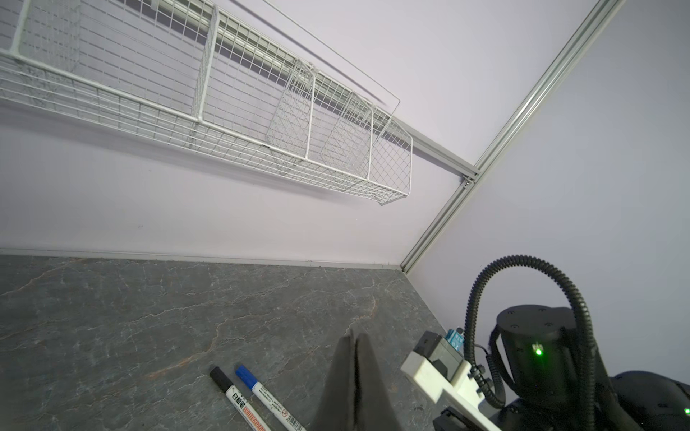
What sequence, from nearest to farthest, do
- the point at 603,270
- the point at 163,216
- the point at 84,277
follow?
the point at 84,277, the point at 163,216, the point at 603,270

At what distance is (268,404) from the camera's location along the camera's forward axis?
13.52 inches

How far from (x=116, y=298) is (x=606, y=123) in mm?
1055

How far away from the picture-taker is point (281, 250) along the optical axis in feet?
1.961

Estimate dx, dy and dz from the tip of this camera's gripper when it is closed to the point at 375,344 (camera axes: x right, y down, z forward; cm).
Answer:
(5.8, 22.7, 45.1)

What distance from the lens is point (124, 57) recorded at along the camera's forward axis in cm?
29.5

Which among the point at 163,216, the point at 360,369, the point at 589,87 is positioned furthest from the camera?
the point at 589,87

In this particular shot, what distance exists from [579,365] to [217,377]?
415 mm

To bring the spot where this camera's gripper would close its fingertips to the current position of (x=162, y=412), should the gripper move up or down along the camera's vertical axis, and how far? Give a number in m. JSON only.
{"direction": "down", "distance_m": 0.176}

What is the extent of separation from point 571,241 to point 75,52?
3.152 feet

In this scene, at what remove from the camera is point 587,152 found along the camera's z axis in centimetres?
61.3

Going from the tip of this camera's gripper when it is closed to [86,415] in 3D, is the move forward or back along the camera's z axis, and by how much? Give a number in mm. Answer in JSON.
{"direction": "forward", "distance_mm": 168}

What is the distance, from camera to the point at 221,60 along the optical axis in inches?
13.42

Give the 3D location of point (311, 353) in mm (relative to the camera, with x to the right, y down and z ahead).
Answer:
(-71, 245, 448)

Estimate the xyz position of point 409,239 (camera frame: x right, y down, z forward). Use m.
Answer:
(0.212, 0.093, 0.868)

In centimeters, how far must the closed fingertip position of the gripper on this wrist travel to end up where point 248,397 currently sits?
35.3

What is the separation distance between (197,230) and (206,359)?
0.734 feet

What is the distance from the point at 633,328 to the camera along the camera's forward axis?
52.1 cm

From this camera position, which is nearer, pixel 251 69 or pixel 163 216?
pixel 251 69

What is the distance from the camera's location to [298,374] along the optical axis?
0.407 m

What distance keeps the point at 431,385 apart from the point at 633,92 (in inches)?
31.65

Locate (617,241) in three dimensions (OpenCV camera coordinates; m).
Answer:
(0.614, 0.063, 0.554)

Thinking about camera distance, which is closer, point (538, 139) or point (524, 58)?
point (524, 58)

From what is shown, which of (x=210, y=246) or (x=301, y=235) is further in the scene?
(x=301, y=235)

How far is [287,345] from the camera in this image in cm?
43.8

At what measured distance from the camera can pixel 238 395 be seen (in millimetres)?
332

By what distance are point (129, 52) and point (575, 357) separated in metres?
0.560
